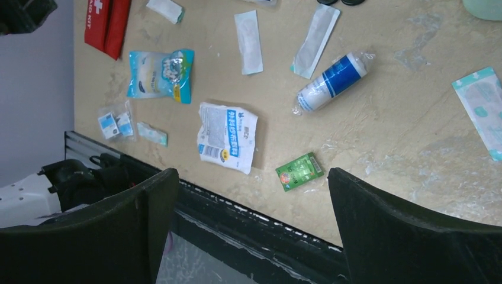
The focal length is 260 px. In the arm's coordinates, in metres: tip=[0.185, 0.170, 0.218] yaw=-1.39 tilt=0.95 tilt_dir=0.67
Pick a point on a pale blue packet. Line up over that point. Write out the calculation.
Pale blue packet: at (161, 69)
Where the gripper would land: (345, 144)
Gap right in the picture ≈ -0.316 m
Gap up in the picture ≈ 0.123 m
Picture right, in the arm's axes = (cos(yaw), sin(yaw)) = (cos(-1.39), sin(-1.39)) = (0.180, -0.984)
Picture up, in the arm's axes = (-sin(yaw), cos(yaw)) = (0.984, 0.180)
Move = gap right × picture right + gap up × picture up = -0.316 × (0.180, -0.984) + 0.123 × (0.984, 0.180) = (0.064, 0.333) m
New position = tip + move = (0.185, 0.170) + (0.064, 0.333) = (0.249, 0.503) m
Distance to move = √(0.064² + 0.333²) = 0.339 m
Lined up already (within 0.02 m)? 0.339 ≥ 0.02, so no
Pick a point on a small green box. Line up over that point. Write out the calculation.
Small green box: at (300, 171)
Where the gripper would land: (345, 144)
Gap right in the picture ≈ -0.051 m
Gap up in the picture ≈ -0.035 m
Picture right, in the arm's axes = (cos(yaw), sin(yaw)) = (cos(-1.39), sin(-1.39)) = (0.180, -0.984)
Picture up, in the arm's axes = (-sin(yaw), cos(yaw)) = (0.984, 0.180)
Move = gap right × picture right + gap up × picture up = -0.051 × (0.180, -0.984) + (-0.035) × (0.984, 0.180) = (-0.044, 0.044) m
New position = tip + move = (0.185, 0.170) + (-0.044, 0.044) = (0.141, 0.214) m
Distance to move = √((-0.044)² + 0.044²) = 0.062 m
Lined up already (within 0.02 m)? 0.062 ≥ 0.02, so no
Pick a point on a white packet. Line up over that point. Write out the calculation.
White packet: at (225, 138)
Where the gripper would land: (345, 144)
Gap right in the picture ≈ -0.174 m
Gap up in the picture ≈ 0.003 m
Picture right, in the arm's axes = (cos(yaw), sin(yaw)) = (cos(-1.39), sin(-1.39)) = (0.180, -0.984)
Picture up, in the arm's axes = (-sin(yaw), cos(yaw)) = (0.984, 0.180)
Move = gap right × picture right + gap up × picture up = -0.174 × (0.180, -0.984) + 0.003 × (0.984, 0.180) = (-0.028, 0.172) m
New position = tip + move = (0.185, 0.170) + (-0.028, 0.172) = (0.157, 0.342) m
Distance to move = √((-0.028)² + 0.172²) = 0.174 m
Lined up already (within 0.02 m)? 0.174 ≥ 0.02, so no
